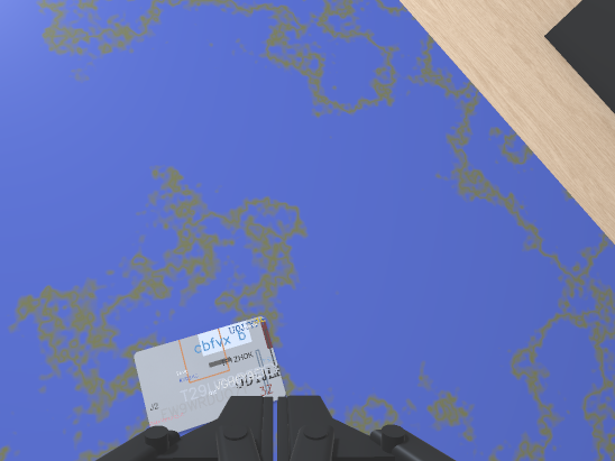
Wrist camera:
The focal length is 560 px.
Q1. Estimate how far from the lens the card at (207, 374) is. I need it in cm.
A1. I'd say 35.8 centimetres.

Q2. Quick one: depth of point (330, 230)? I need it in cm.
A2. Around 39.8 centimetres.

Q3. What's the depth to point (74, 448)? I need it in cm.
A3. 33.4 centimetres, roughly.

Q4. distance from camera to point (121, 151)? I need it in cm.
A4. Close to 38.2 centimetres.

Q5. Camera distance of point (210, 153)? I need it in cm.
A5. The depth is 39.4 centimetres.

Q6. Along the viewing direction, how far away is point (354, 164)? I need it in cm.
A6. Maybe 41.3 centimetres.

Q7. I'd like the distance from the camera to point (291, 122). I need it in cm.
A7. Approximately 41.1 centimetres.

